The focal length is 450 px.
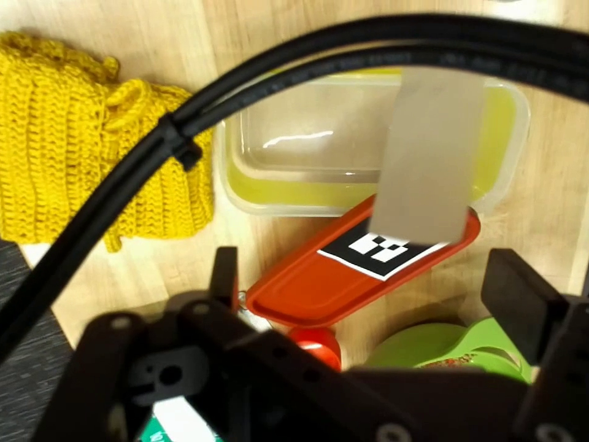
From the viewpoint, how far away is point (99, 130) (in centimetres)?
36.3

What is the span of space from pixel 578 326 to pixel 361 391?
2.49 inches

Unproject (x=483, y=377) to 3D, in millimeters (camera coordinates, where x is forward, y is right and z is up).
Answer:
(96, 40, -33)

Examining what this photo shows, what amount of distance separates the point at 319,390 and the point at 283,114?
0.346m

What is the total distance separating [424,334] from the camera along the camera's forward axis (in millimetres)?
488

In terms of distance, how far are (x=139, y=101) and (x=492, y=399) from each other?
331 millimetres

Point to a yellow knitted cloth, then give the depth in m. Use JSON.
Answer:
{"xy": [73, 154], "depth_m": 0.373}

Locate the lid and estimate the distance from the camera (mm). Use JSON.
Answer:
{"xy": [300, 289], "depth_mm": 472}

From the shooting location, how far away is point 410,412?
0.273 feet

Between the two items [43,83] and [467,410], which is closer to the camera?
[467,410]

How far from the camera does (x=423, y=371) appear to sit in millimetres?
98

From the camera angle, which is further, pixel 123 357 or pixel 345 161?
pixel 345 161

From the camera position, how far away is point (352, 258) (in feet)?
1.417

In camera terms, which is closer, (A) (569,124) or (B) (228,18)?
(B) (228,18)

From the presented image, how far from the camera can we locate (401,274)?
0.448 metres

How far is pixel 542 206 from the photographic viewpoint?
0.469 meters

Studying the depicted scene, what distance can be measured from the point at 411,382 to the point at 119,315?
0.069 meters

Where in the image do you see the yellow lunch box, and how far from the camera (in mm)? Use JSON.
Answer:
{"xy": [313, 137], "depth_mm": 414}

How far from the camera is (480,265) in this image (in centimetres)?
50.1

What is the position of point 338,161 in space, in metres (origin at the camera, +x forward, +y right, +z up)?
(0.427, 0.042, 0.057)

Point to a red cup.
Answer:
[318,344]
